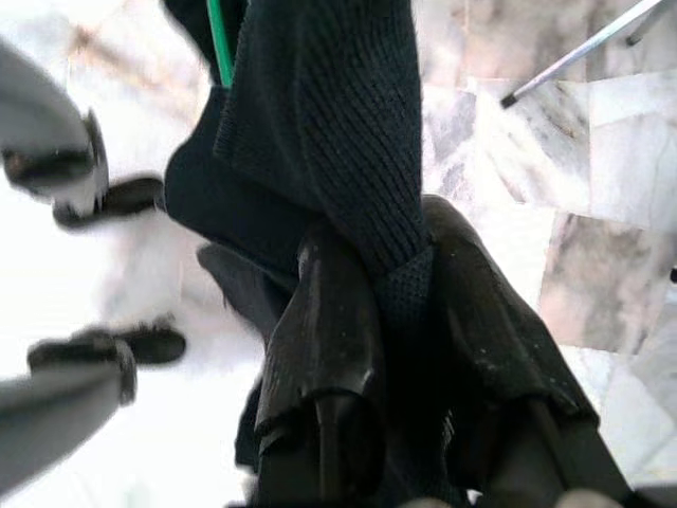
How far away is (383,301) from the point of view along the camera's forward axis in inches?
2.49

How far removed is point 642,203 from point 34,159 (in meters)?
1.23

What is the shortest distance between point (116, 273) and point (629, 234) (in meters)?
1.14

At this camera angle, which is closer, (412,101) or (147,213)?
(412,101)

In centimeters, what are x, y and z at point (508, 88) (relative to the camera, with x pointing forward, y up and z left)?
(101.5, 38.6, -40.3)

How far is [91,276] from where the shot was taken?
0.76m

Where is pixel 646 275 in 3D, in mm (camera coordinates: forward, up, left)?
(1031, -60, -744)

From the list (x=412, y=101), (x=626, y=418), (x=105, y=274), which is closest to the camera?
(x=412, y=101)

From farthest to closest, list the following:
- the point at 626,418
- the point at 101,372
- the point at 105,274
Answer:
1. the point at 626,418
2. the point at 105,274
3. the point at 101,372

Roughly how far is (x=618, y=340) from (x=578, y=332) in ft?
0.35

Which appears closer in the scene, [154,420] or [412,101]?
[412,101]

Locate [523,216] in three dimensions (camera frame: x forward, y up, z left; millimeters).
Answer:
(981, 79, -422)

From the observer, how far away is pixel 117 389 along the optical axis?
0.42 metres

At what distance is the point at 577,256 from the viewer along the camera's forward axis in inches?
39.27

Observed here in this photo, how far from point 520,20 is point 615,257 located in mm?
619

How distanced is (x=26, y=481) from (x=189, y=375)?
49.8 centimetres

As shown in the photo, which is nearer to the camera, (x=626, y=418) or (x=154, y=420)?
(x=154, y=420)

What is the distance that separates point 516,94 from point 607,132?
28.0cm

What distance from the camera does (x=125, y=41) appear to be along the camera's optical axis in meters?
0.83

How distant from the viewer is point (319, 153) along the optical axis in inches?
2.40

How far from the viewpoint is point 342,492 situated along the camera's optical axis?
0.07m

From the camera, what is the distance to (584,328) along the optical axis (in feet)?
3.21

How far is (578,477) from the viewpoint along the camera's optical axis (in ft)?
0.24
